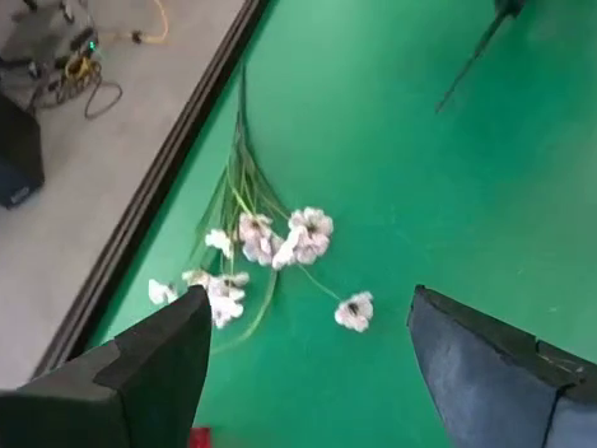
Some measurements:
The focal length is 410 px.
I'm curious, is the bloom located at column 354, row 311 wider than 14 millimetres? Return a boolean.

true

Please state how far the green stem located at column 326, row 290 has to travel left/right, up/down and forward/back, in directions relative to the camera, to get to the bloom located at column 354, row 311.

right 17 millimetres / down 11 millimetres / back 29 millimetres

